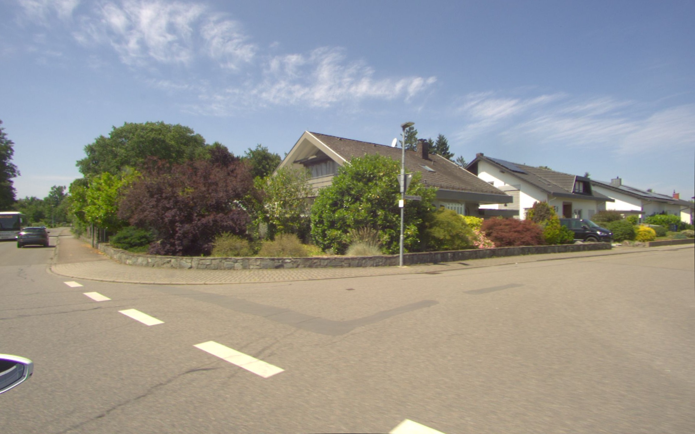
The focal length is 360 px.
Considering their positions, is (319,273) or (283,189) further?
(283,189)

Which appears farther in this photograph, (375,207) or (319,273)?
(375,207)

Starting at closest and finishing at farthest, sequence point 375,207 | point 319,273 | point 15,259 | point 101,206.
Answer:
point 319,273 < point 375,207 < point 15,259 < point 101,206

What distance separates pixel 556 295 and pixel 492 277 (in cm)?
284

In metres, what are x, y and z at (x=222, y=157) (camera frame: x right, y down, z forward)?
(-18.09, -9.22, 51.36)

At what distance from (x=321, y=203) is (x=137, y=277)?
330 inches

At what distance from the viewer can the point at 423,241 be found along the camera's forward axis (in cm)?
1591

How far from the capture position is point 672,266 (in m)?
13.7

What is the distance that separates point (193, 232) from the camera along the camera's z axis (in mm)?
14560

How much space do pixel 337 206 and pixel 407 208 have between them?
10.7 feet

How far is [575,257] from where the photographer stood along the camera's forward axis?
1730cm

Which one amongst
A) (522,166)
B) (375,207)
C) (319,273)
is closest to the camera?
(319,273)

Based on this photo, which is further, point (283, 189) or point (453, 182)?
point (453, 182)

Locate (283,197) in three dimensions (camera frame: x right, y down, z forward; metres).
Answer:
(-3.74, -1.46, 20.55)

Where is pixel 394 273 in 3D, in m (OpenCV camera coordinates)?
(1.55, 1.59, 11.87)

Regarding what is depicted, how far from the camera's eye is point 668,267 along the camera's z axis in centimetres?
1330

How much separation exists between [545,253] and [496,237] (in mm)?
2416

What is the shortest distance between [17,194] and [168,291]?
228 feet

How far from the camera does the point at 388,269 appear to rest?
40.8 ft

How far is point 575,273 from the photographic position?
1130 centimetres

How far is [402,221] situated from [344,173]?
172 inches

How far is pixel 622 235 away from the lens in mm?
25787

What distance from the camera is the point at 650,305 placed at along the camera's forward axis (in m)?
6.83
